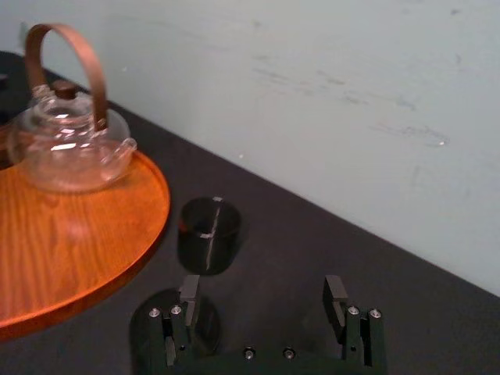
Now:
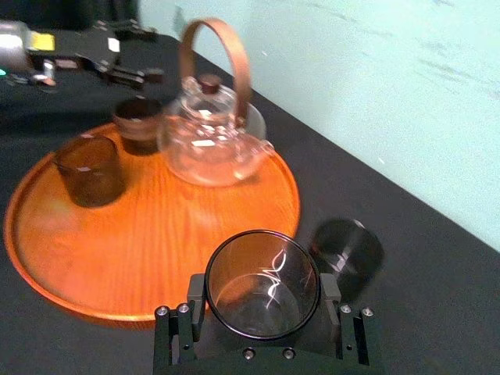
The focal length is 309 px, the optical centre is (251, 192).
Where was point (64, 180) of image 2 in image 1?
out of view
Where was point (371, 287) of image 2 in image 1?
[239, 254]
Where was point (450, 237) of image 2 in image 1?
[297, 208]
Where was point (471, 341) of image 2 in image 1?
[316, 277]
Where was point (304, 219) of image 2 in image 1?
[176, 210]
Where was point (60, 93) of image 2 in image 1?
out of view
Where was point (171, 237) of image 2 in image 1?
[35, 245]
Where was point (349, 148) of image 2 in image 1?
[213, 149]
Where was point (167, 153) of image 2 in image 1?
[22, 164]
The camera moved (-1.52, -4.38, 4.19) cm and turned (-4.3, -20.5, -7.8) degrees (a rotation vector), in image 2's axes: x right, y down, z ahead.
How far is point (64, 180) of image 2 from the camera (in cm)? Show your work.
In image 1: out of view, so can't triangulate
Depth ≈ 33.8 cm
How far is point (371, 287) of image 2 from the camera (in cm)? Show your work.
In image 1: (239, 254)
Lens distortion: small
Corrected for the turn = (239, 254) rotated by (4.3, 20.5, 7.8) degrees = (345, 238)
Parallax in y = 238 − 287 = -49 px
Pixels from centre = 238 − 192 = 46 px
Depth = (focal length × move down − pixels from centre × move ahead) / parallax = (309 × (-4.38) − 46 × 4.19) / (-49) = (-1353.42 − 192.74) / (-49) = -1546.16 / (-49) = 31.6 cm
